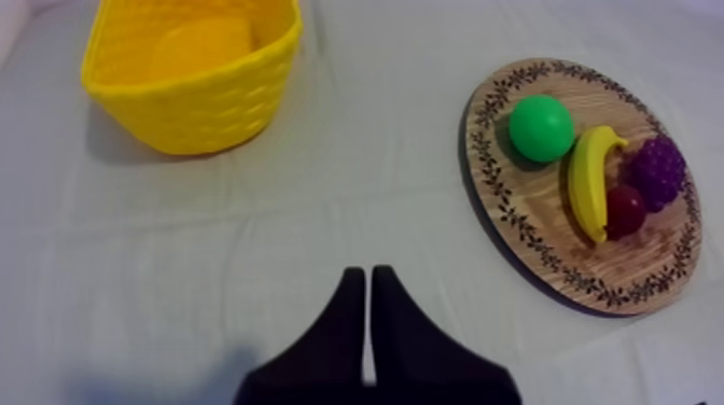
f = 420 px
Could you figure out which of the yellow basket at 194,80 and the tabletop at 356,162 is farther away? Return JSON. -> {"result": "tabletop"}
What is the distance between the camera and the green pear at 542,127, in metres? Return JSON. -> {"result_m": 0.366}
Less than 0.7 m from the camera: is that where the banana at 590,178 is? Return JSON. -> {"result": true}
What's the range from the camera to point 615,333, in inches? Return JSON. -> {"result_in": 13.0}
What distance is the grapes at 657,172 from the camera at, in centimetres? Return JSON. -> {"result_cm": 36.2}
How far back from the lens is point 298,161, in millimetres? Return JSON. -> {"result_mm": 390}
